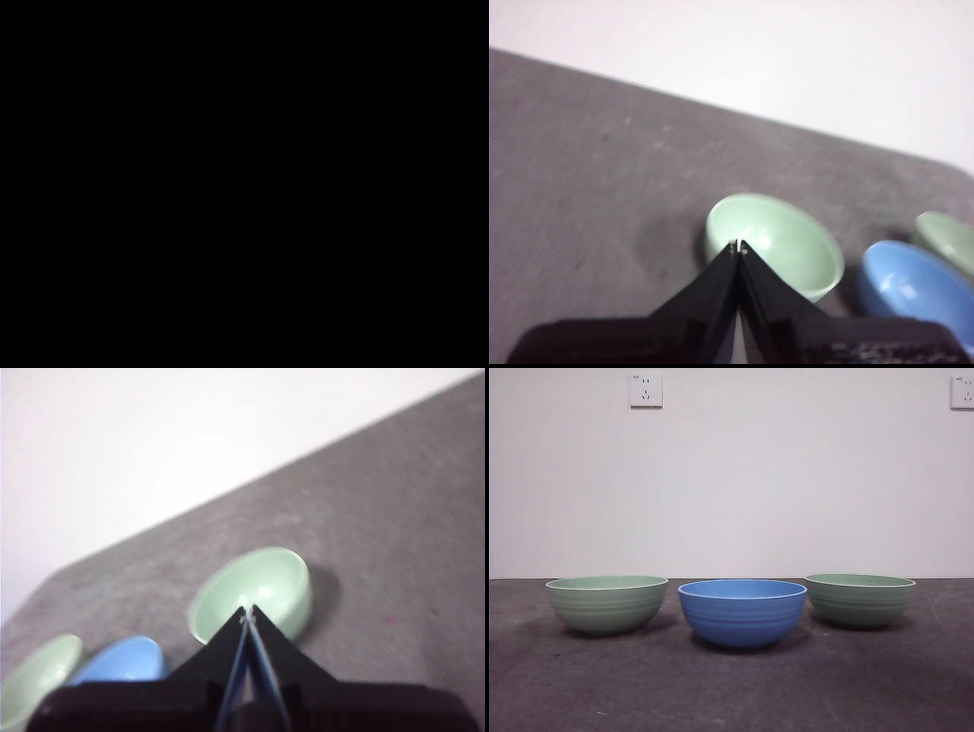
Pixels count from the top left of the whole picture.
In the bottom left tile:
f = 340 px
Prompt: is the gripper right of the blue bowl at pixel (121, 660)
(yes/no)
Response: Yes

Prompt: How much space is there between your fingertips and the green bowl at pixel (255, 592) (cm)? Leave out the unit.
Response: 28.6

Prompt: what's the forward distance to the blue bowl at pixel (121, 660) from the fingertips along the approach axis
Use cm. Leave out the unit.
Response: 21.3

